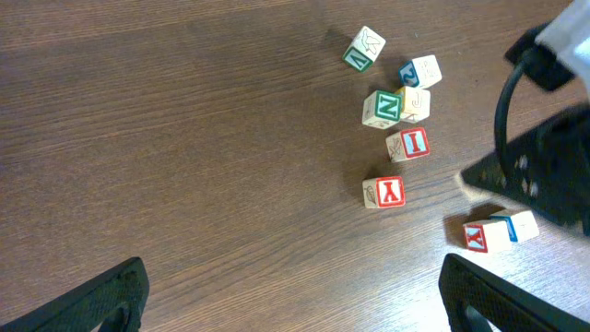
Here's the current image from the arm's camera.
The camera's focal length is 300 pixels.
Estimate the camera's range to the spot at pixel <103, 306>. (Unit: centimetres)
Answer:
7.3 cm.
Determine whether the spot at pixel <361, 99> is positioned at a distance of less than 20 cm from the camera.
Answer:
No.
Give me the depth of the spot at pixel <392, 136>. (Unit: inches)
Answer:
13.1 in.
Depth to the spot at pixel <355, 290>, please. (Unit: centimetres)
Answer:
31.3 cm.
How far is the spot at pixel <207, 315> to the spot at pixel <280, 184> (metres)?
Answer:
0.142 m.
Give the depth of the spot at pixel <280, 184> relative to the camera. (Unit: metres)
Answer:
0.312 m.
